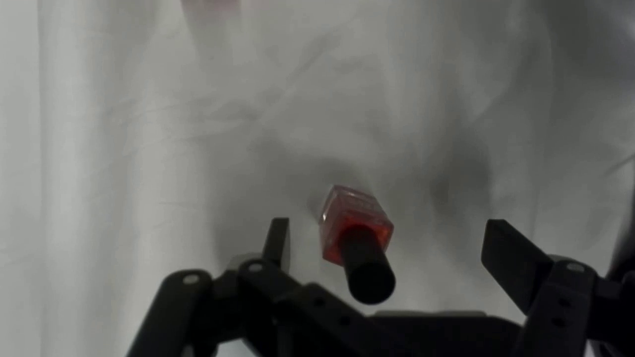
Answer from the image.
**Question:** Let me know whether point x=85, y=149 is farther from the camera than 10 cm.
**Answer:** yes

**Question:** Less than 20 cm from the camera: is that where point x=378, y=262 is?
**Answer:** yes

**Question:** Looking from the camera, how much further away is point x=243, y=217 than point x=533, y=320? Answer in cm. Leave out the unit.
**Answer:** 11.7

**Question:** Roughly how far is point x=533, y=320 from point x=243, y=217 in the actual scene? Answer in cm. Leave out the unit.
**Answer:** 14.9

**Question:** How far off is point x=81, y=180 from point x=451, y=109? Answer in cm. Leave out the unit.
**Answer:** 19.6

